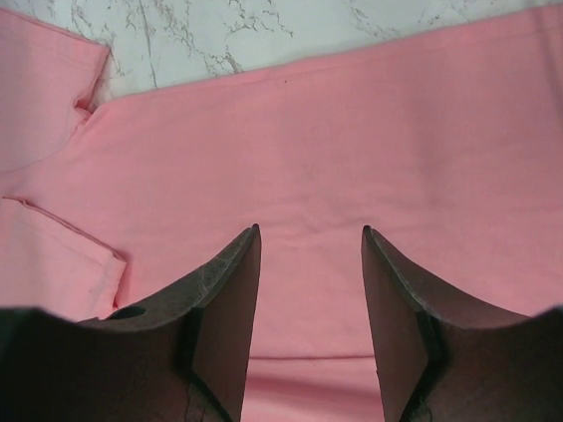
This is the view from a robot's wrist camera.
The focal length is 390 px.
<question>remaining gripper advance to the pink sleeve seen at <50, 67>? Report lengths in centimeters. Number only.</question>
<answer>24.4</answer>
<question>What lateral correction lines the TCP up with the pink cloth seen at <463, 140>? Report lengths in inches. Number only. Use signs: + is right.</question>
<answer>3.8</answer>
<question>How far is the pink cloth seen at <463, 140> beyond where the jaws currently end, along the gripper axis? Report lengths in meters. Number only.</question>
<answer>0.098</answer>
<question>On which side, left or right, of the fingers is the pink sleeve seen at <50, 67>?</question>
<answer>left</answer>
